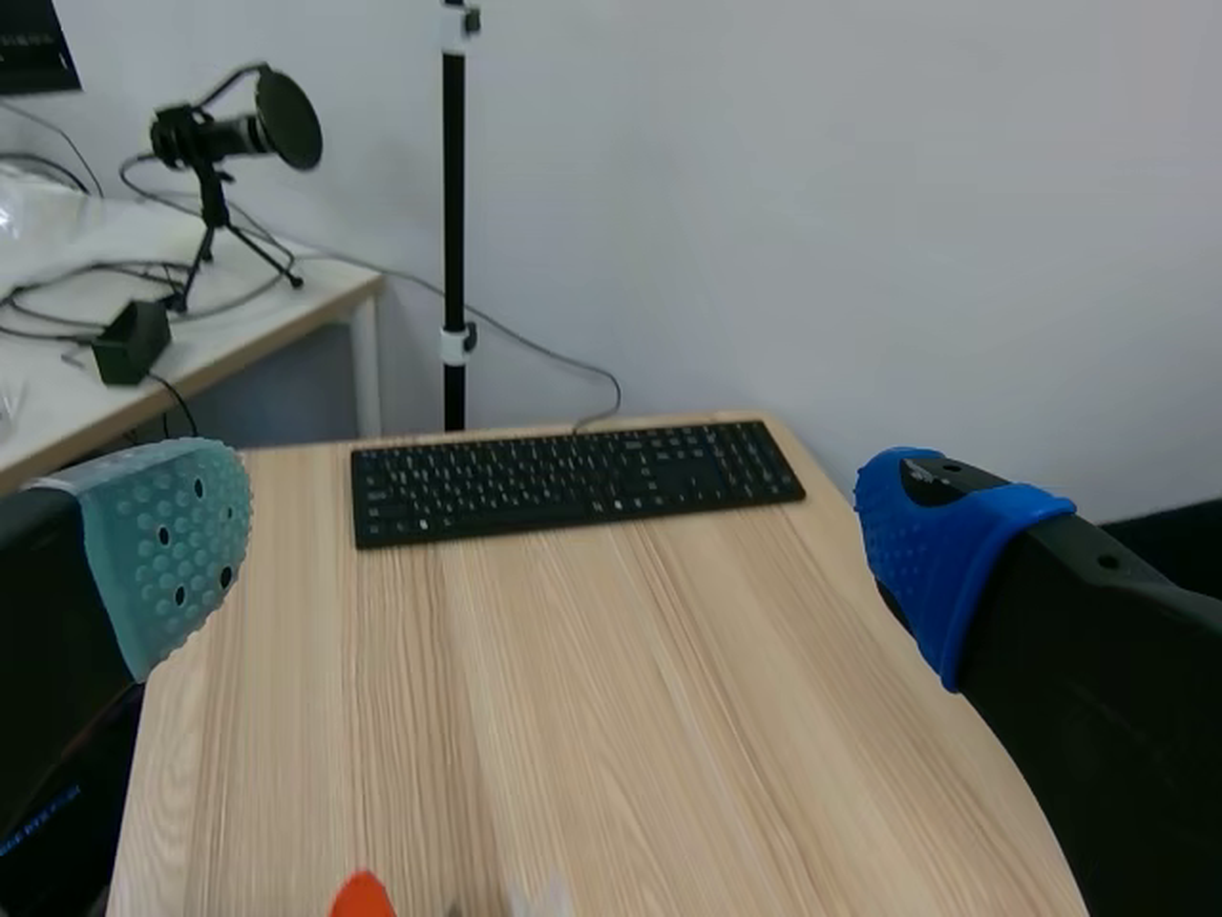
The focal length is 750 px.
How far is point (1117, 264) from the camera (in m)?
0.64
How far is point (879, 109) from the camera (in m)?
0.65
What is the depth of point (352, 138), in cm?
86.9
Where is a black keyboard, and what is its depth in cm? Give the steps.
Position in the image: (575, 480)
Edge pixels: (352, 500), (783, 457)
Span in the image = sqrt((783 - 352)**2 + (500 - 457)**2) = 433 px
Physical span ~ 40.7 cm
Depth = focal length * physical span / span in the image = 750 * 40.7 / 433 = 70.5 cm
